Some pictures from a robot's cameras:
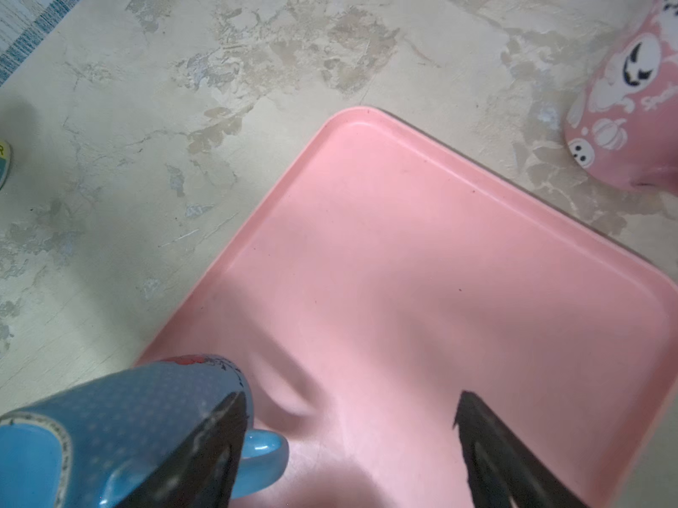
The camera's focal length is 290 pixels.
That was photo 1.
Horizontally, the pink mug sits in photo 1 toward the right.
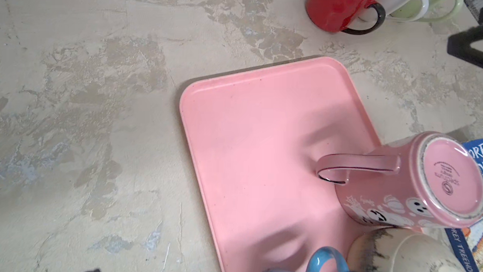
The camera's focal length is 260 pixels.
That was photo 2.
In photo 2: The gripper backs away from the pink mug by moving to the left.
